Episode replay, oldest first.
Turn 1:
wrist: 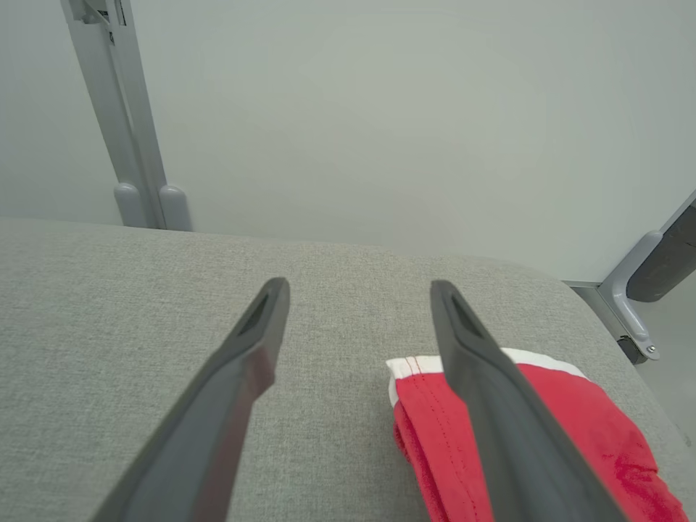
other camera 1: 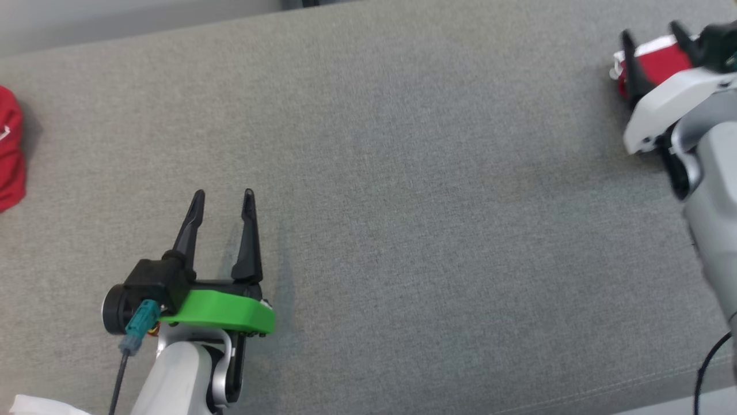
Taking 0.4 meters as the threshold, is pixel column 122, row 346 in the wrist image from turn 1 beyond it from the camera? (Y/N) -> N.
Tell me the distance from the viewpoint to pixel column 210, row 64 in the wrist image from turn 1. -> 0.46 meters.
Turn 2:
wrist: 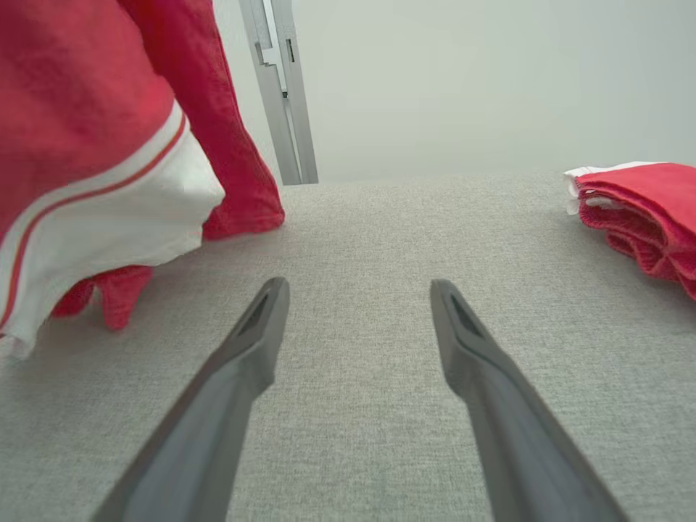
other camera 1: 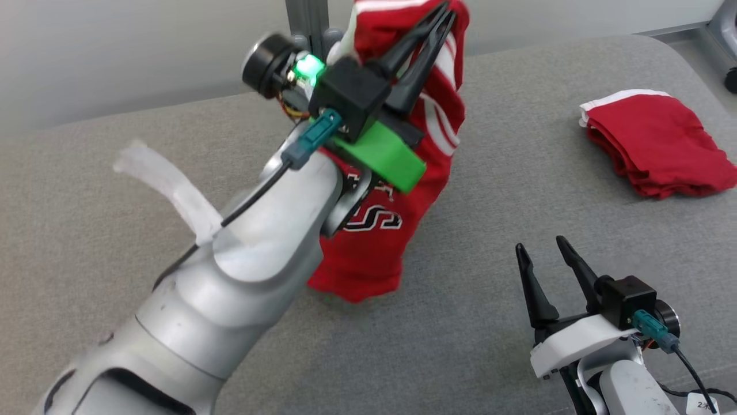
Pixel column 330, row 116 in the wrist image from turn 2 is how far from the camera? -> 0.67 meters.
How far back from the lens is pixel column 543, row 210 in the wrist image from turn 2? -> 0.32 meters.
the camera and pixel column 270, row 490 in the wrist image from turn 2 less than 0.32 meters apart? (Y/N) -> Y.
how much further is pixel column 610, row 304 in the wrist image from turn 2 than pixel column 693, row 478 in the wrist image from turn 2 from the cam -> 0.08 meters.
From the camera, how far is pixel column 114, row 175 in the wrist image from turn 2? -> 0.16 meters.
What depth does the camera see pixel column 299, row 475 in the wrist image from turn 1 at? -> 0.19 meters.
